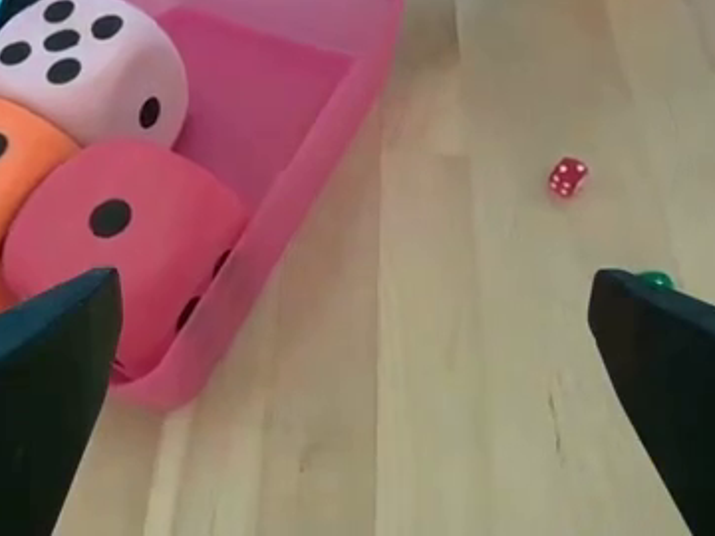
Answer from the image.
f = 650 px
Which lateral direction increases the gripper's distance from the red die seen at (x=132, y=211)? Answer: right
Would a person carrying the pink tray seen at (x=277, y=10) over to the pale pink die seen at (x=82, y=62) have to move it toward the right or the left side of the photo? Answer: left
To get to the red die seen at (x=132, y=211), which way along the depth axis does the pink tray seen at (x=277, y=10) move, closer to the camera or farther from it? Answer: closer
